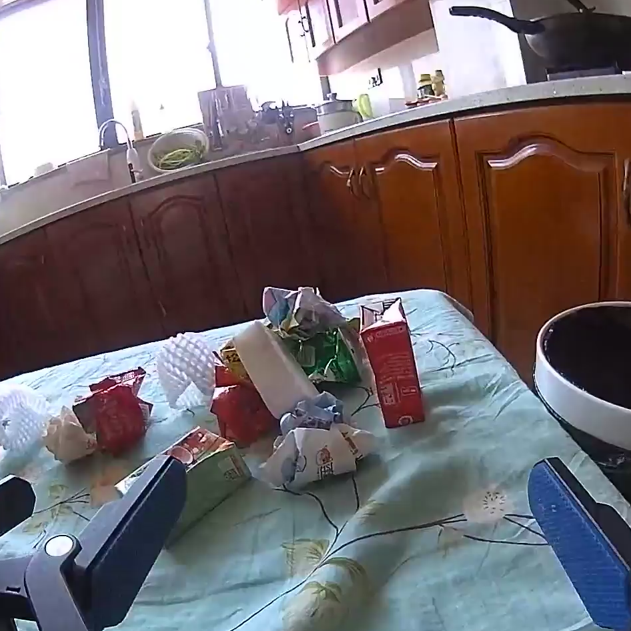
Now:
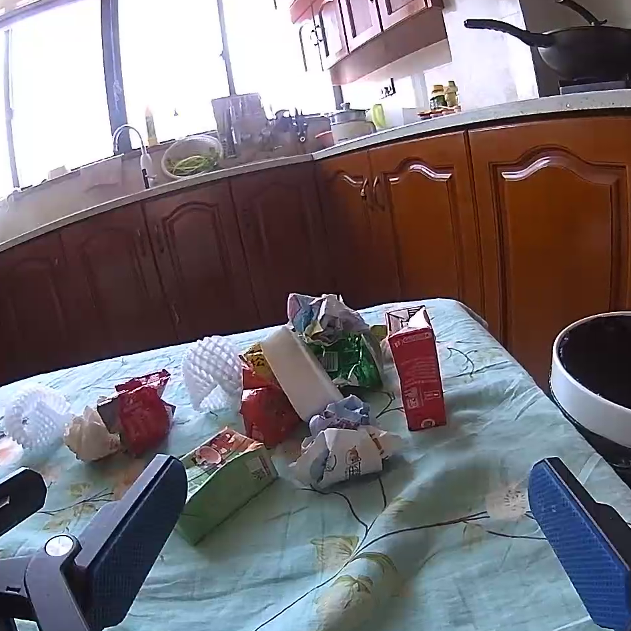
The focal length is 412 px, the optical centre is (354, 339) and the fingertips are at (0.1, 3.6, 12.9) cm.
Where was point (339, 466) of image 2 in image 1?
[310, 467]
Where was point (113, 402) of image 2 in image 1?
[88, 402]
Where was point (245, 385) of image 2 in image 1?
[218, 383]
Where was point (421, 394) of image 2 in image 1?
[398, 390]
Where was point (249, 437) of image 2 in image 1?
[221, 436]
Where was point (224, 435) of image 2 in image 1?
[196, 434]
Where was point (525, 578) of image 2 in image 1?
[503, 587]
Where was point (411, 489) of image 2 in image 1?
[384, 491]
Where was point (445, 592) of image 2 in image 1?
[418, 601]
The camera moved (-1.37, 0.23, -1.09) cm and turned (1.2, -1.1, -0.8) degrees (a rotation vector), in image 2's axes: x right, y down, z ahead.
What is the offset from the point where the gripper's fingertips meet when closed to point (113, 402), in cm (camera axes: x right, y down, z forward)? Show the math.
Same point in image 1: (88, 402)
Lens distortion: too large to triangulate
Estimated depth ≈ 30.2 cm
Right of the camera ≈ -20.4 cm
Down from the camera ≈ 5.4 cm
From the fingertips = (right, down, depth) - fingertips = (-20.4, 5.4, 30.2) - (0.1, 3.6, 12.9) = (-20.5, 1.8, 17.3) cm
Between the fingers? no
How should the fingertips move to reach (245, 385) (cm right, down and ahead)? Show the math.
Same point in image 1: (218, 383)
Lens distortion: too large to triangulate
Estimated depth ≈ 31.6 cm
Right of the camera ≈ -8.6 cm
Down from the camera ≈ 3.7 cm
From the fingertips = (right, down, depth) - fingertips = (-8.6, 3.7, 31.6) - (0.1, 3.6, 12.9) = (-8.7, 0.1, 18.7) cm
Between the fingers? no
